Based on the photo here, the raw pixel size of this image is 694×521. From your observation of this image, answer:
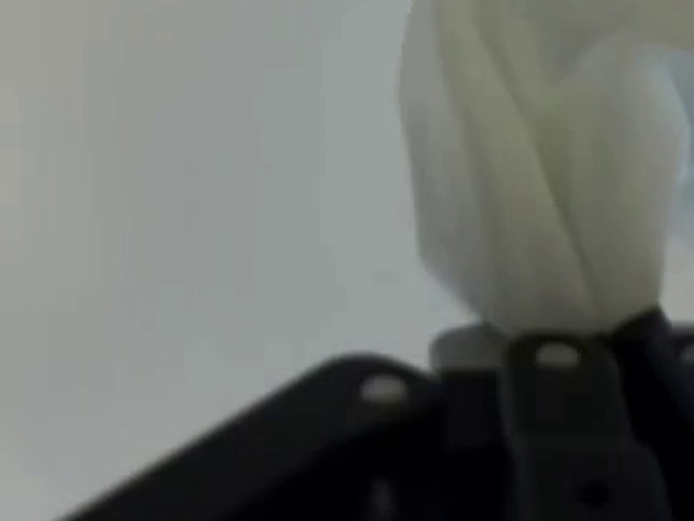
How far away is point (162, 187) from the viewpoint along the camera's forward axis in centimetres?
23.3

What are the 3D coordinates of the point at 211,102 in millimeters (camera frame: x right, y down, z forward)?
(-25, -29, 225)

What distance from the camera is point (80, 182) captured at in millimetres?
228

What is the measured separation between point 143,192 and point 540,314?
0.361ft

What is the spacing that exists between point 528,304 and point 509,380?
0.85 inches

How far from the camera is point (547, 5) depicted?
5.88 inches

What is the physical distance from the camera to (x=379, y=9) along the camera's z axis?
223mm

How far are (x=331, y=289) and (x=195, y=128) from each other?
48 millimetres

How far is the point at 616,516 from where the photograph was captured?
0.318 feet

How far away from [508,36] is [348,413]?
0.182ft

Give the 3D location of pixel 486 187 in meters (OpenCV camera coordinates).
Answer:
(0.016, -0.009, 0.147)

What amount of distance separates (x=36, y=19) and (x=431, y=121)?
8.7cm

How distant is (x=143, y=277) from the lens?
244 mm

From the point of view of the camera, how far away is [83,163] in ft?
0.742

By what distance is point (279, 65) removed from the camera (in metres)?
0.225

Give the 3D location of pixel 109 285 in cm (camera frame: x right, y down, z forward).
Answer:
(-4.6, 0.5, 24.3)

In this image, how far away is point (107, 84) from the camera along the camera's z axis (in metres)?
0.218

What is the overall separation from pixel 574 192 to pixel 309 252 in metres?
0.109
